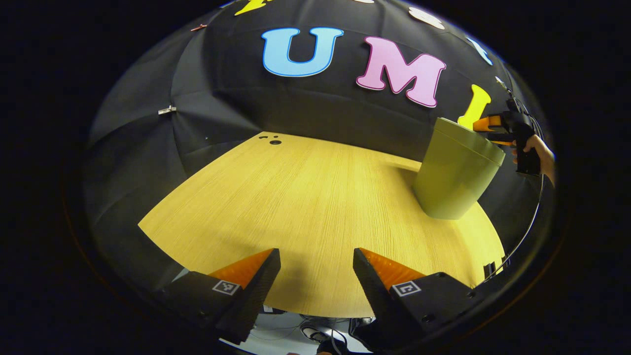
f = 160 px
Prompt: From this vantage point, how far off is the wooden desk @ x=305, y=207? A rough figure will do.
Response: About 37 cm.

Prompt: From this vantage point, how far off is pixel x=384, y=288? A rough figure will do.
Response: About 7 cm.

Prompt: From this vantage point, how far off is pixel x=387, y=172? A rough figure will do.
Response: About 57 cm.

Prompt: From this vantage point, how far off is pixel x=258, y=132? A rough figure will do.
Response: About 74 cm.

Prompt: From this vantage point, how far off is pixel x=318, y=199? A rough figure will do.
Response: About 40 cm.

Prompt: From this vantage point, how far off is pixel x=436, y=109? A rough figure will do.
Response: About 46 cm.

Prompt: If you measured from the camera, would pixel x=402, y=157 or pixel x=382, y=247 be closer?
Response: Pixel x=382, y=247.

